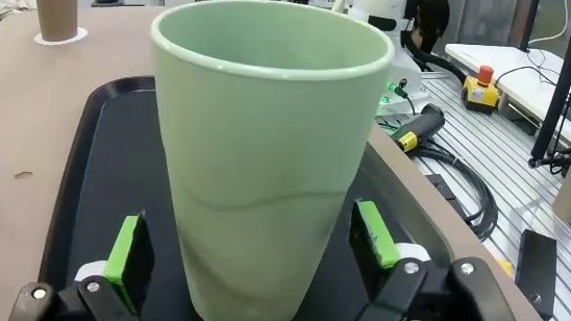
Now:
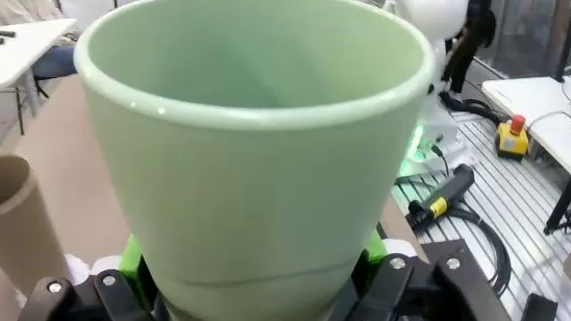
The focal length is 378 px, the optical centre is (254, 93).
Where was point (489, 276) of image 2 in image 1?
[473, 212]
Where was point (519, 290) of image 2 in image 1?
[509, 228]
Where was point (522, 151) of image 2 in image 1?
[492, 104]
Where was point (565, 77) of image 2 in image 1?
[530, 49]
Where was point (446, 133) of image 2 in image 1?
[410, 79]
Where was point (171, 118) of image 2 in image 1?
moved
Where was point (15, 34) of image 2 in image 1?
out of view
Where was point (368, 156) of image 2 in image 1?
on the gripper
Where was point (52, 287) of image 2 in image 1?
on the gripper
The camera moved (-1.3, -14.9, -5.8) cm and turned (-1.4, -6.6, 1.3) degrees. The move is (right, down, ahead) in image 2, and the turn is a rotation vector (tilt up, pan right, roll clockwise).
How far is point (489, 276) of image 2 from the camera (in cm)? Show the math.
In image 1: (473, 212)
Lens distortion: too large to triangulate
Depth ~ 50.4 cm
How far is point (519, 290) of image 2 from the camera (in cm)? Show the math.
In image 1: (509, 228)
Lens distortion: too large to triangulate
Depth ~ 46.4 cm
